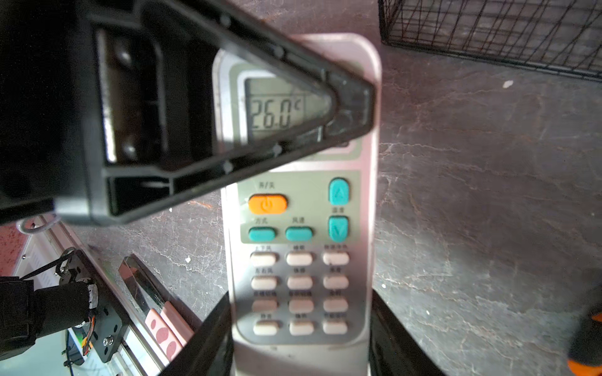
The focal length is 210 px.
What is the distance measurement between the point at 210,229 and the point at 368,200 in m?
0.27

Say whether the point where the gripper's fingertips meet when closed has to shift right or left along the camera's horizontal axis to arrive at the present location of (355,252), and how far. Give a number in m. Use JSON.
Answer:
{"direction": "right", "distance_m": 0.021}

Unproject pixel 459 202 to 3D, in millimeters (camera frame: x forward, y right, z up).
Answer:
(187, 143, -16)

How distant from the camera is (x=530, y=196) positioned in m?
0.17

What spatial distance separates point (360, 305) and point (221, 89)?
84mm

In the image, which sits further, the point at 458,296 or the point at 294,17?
the point at 294,17

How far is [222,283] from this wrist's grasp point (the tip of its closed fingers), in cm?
21.1

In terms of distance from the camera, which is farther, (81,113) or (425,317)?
(425,317)

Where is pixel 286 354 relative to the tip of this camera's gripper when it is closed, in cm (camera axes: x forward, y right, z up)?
(-1.4, -0.3, -1.1)

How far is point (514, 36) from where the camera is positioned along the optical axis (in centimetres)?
18.7

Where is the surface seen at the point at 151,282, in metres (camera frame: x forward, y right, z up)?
(0.317, -0.219, -0.140)

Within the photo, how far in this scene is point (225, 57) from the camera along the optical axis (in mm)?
63

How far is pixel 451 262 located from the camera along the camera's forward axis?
0.18 meters

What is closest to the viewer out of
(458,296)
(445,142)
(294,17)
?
(458,296)

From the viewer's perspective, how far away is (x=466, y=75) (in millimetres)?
199

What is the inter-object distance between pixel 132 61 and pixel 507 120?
25.9 cm

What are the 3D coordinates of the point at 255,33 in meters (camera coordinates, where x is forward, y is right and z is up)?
(0.059, -0.012, 0.039)

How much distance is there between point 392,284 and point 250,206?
181 mm

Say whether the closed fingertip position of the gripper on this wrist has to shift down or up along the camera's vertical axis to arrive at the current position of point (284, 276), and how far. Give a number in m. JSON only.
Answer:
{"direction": "up", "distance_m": 0.019}

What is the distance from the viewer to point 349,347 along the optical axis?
0.08 m

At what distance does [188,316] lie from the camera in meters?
0.28

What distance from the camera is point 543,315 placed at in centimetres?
15.7

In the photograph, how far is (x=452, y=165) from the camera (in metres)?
0.19

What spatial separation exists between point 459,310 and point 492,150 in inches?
5.14

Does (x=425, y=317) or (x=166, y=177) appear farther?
(x=425, y=317)

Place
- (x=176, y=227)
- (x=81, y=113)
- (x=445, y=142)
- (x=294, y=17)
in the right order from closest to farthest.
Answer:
(x=81, y=113) → (x=445, y=142) → (x=294, y=17) → (x=176, y=227)

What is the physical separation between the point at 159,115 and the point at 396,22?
26.8cm
